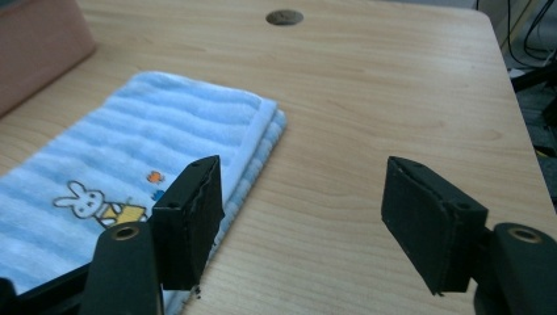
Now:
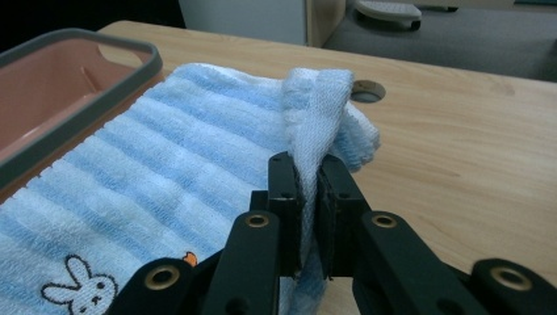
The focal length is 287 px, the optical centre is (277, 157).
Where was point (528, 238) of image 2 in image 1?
[413, 107]
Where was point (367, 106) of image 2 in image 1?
[286, 28]
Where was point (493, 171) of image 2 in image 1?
[390, 66]
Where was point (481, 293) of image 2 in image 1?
on the gripper
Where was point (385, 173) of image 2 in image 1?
[300, 74]
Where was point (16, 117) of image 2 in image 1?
out of view
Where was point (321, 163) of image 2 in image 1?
moved
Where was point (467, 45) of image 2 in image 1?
hidden
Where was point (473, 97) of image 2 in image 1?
[379, 18]
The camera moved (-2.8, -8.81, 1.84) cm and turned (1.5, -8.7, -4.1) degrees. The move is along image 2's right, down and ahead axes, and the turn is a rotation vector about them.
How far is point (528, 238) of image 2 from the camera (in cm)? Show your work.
Same point in image 1: (413, 107)
Lens distortion: small
Without the rotation = (413, 107) rotated by (-1.5, 8.7, 4.1) degrees = (474, 123)
Shift in y = 123 − 238 = -115 px
Pixels from centre = 123 − 157 = -34 px
Depth = (focal length × move down − pixels from centre × move ahead) / shift = (287 × (-8.81) − (-34) × 1.84) / (-115) = (-2528.47 − (-62.56)) / (-115) = -2465.91 / (-115) = 21.4 cm
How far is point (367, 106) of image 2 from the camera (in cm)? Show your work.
Same point in image 1: (286, 28)
Lens distortion: small
Without the rotation = (286, 28) rotated by (-1.5, 8.7, 4.1) degrees = (339, 37)
Shift in y = 37 − 106 = -69 px
Pixels from centre = 37 − 157 = -120 px
Depth = (focal length × move down − pixels from centre × move ahead) / shift = (287 × (-8.81) − (-120) × 1.84) / (-69) = (-2528.47 − (-220.8)) / (-69) = -2307.67 / (-69) = 33.4 cm
